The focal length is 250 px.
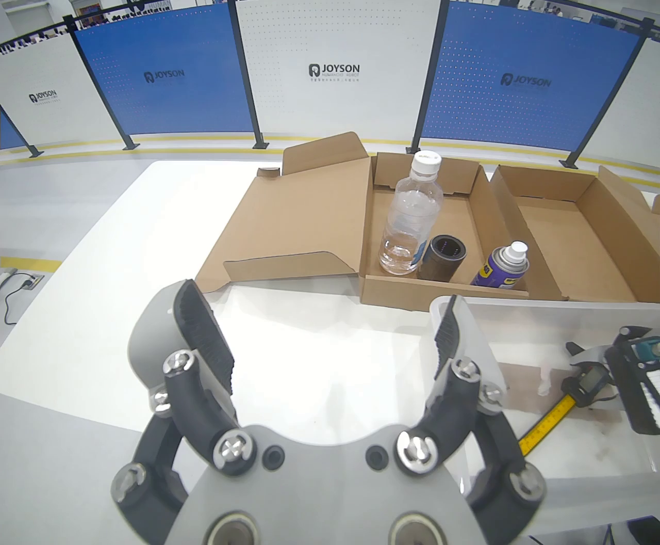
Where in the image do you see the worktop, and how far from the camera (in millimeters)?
[103,259], 443 millimeters

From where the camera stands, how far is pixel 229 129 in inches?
93.51

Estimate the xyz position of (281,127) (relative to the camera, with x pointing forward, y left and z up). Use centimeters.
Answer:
(231.1, 40.9, 147.9)

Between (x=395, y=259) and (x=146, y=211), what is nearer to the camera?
(x=395, y=259)

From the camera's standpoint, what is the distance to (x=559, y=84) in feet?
5.52

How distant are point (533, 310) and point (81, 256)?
0.73m

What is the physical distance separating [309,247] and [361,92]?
2.25m

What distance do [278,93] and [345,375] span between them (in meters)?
2.53

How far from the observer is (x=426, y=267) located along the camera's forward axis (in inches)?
14.32

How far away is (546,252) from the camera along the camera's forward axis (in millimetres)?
422

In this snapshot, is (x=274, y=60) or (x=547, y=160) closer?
(x=274, y=60)

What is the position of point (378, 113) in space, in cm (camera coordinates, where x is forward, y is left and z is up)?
(210.8, -47.2, 147.7)

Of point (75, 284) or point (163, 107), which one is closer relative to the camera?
point (75, 284)

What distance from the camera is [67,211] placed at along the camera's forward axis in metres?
1.94

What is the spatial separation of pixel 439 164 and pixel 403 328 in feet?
0.69

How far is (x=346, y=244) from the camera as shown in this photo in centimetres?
36.0

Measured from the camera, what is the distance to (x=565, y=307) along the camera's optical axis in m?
0.26

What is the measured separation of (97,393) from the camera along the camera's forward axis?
0.30 meters
